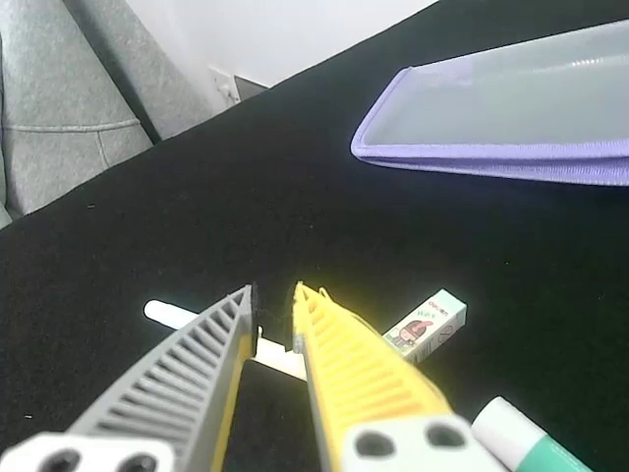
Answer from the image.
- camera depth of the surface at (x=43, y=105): 45 cm
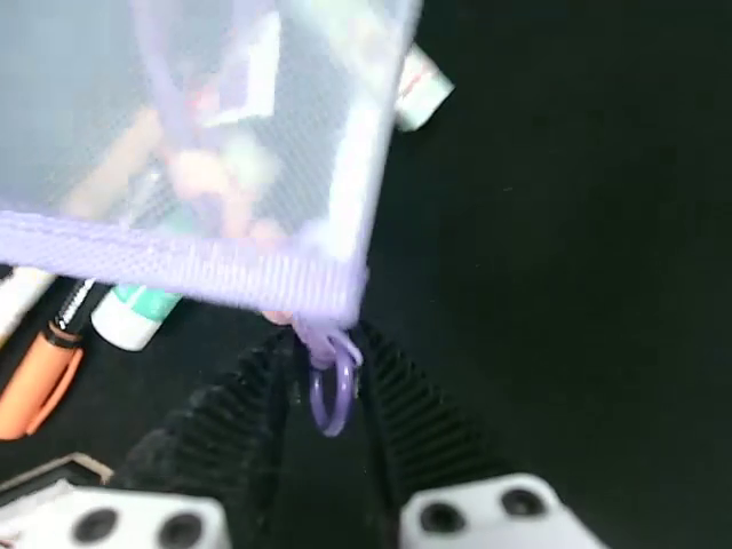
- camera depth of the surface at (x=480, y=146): 20 cm
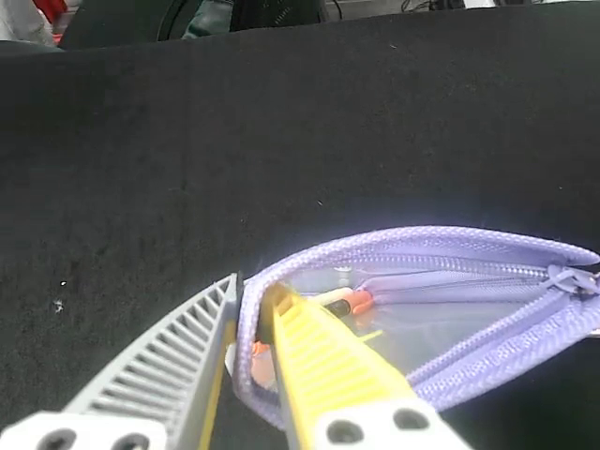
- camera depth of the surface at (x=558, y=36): 34 cm
